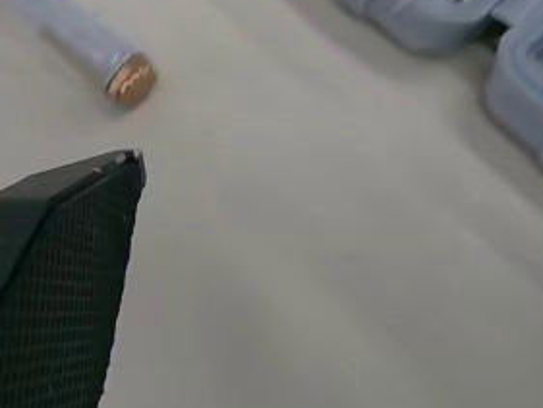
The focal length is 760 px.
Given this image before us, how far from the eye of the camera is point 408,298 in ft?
0.57

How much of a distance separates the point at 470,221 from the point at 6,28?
12.7 cm

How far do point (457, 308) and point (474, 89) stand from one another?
66 millimetres

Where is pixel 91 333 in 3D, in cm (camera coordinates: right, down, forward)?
(-2.0, 1.4, 8.7)

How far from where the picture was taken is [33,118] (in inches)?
7.27

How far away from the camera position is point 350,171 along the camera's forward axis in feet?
0.62

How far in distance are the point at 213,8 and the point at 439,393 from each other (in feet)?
0.38

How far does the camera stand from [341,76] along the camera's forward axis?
203mm

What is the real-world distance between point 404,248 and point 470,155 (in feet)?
0.11

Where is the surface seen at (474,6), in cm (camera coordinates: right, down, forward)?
(5.6, -5.4, 20.2)

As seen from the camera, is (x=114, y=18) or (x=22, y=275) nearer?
(x=22, y=275)

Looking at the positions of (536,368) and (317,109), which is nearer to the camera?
(536,368)

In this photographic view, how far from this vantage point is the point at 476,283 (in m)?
0.18

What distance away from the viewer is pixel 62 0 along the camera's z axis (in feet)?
0.64

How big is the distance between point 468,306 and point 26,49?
0.12 m

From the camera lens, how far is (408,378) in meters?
0.17

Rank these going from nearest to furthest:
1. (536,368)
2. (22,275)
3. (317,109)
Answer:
1. (22,275)
2. (536,368)
3. (317,109)

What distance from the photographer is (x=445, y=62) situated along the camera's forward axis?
211mm

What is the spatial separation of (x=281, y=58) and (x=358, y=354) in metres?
0.08

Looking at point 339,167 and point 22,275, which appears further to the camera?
point 339,167

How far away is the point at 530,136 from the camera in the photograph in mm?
191

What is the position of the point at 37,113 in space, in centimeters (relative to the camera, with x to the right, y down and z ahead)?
(-5.6, -2.2, 18.5)

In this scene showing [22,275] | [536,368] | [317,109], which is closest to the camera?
[22,275]
